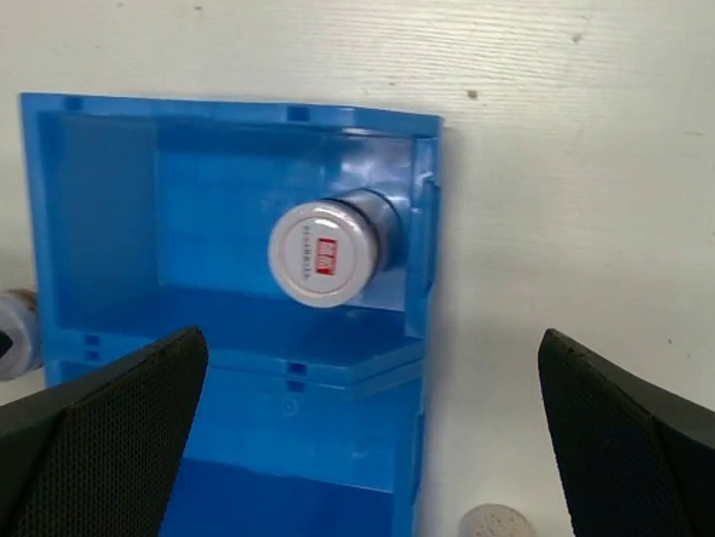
As far as I can tell, the spot at pixel (601, 70) is 35.0 centimeters from the camera.
The z-distance from the camera to the spot at pixel (249, 503) is 43.3 centimeters.
Looking through the camera, the spot at pixel (254, 222) is about 43.1 centimeters away.
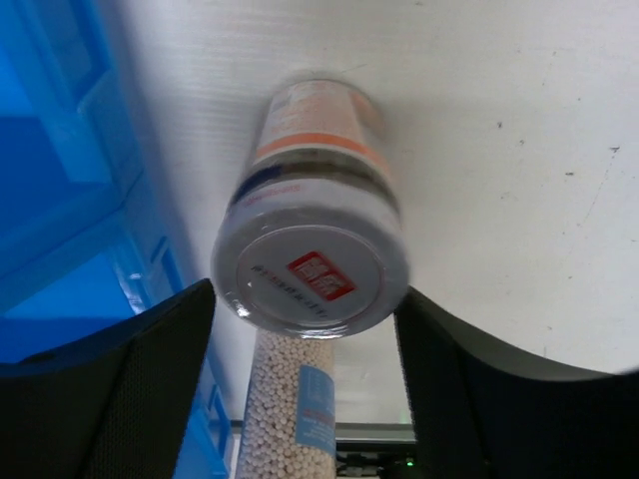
As far as I can tell, the spot at pixel (218, 253) is 11.6 centimeters from the camera.
The z-distance from the camera to the spot at pixel (219, 396) is 30.7 centimeters.
Looking through the camera, the spot at pixel (407, 41) is about 16.0 centimeters away.
